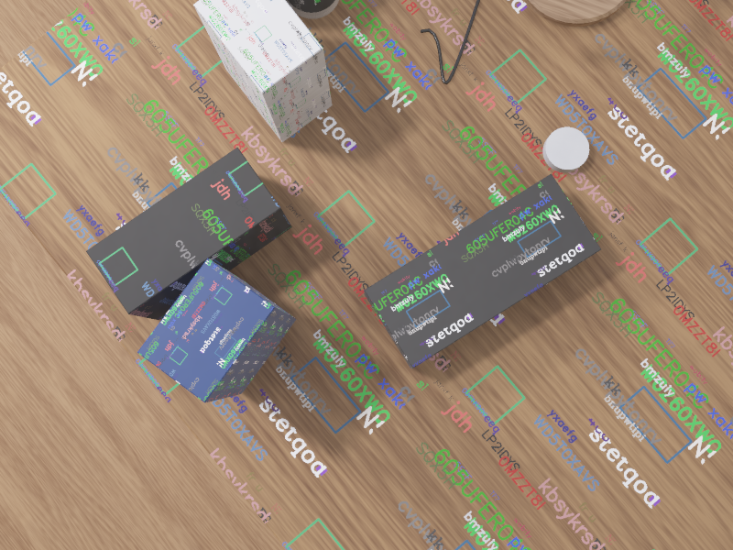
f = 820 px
How far off is point (71,220) from whoever took this picture in millimeters? A rough figure will do. Tell me briefly. Answer: About 800 mm.
What's the camera's distance to the box at (216,335) in millimeters? A rough figure will do. Tell me briefly. Answer: Roughly 613 mm.
Which is nearer to us in this shot, point (195,240) or point (178,179)? Answer in a sentence. Answer: It looks like point (195,240) is nearer.
the depth at point (561,144) in millimeters? A rough figure will do. Answer in a sentence. Answer: It's roughly 791 mm from the lens.
I need the actual distance from point (178,179) to point (284,218), not the on-screen one. I need it in millimeters. A rough figure will do. Tell me briefly. Answer: approx 134 mm
Give an estimate of the distance between the box at (216,335) and point (71,220). I need it in millimeters. A rough figure will do. Answer in a sentence. Answer: I get 276 mm.
Please report the distance between the lens and point (168,350). I need it in millimeters. A rough figure will do. Answer in a sentence. Answer: I'd estimate 612 mm.
Distance of point (259,15) from the lens in millimeters? A rough figure will do. Tell me briefly. Answer: 664 mm or so.
